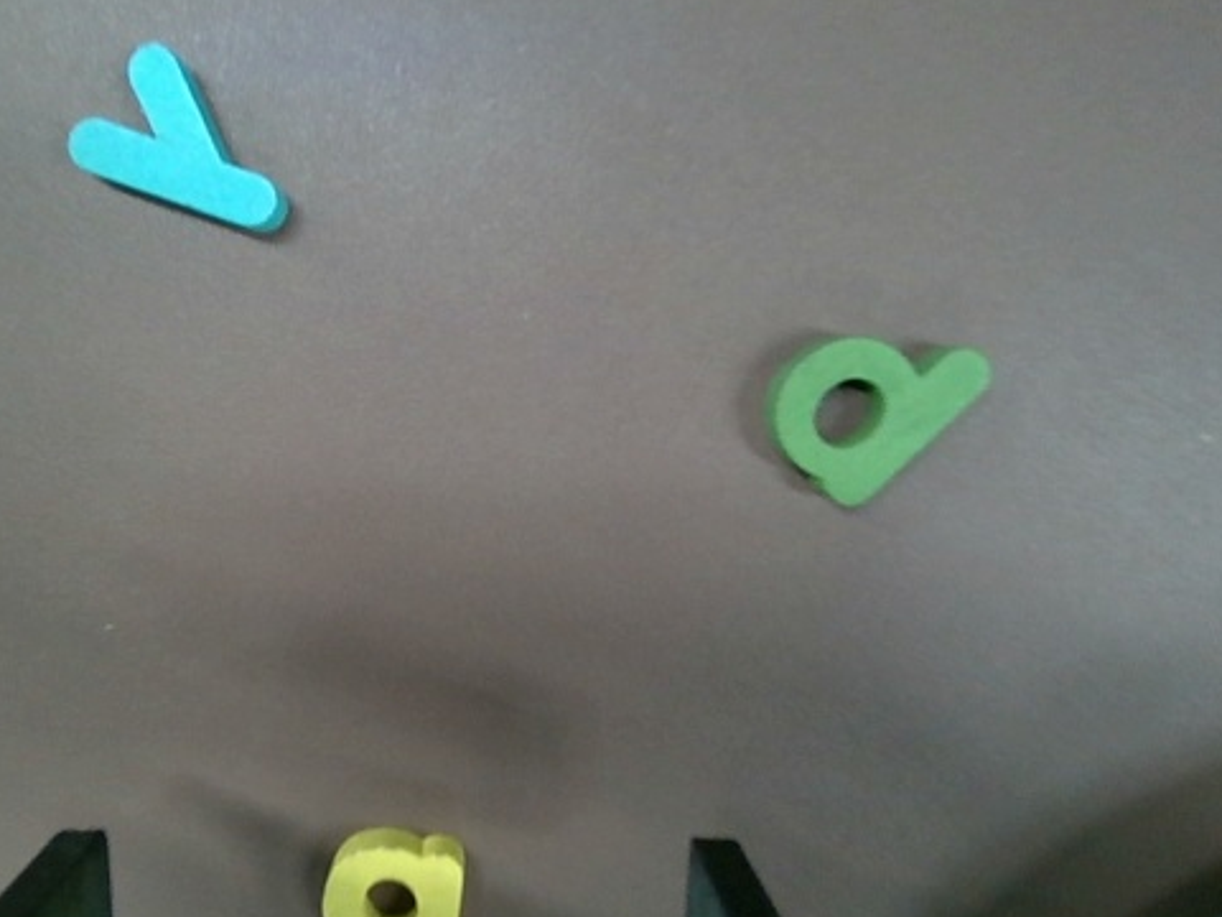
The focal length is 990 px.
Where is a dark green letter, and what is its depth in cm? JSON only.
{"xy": [871, 419], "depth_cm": 16.2}
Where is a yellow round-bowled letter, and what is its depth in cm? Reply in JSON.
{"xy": [395, 900], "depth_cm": 18.6}
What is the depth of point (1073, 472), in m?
0.167
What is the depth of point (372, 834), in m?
0.182
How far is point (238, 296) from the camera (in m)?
0.168
